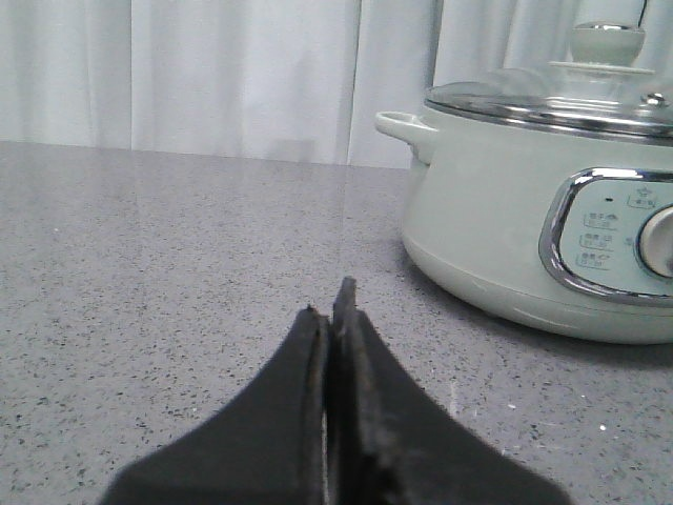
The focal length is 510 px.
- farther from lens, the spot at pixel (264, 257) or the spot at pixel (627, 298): The spot at pixel (264, 257).
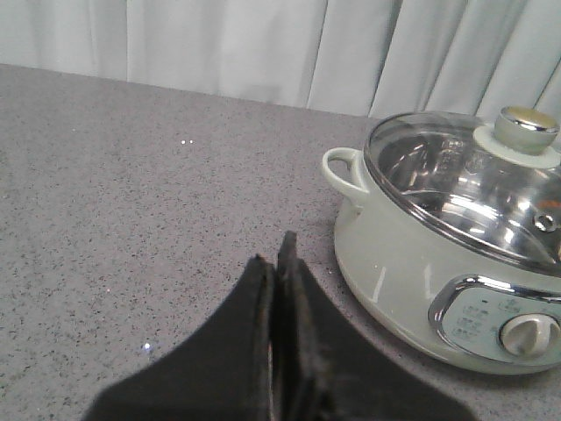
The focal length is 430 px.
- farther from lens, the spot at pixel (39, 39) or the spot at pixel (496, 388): The spot at pixel (39, 39).
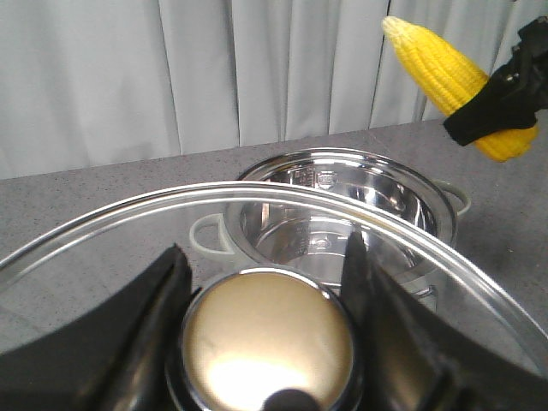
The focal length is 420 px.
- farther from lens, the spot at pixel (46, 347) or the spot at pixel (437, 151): The spot at pixel (437, 151).
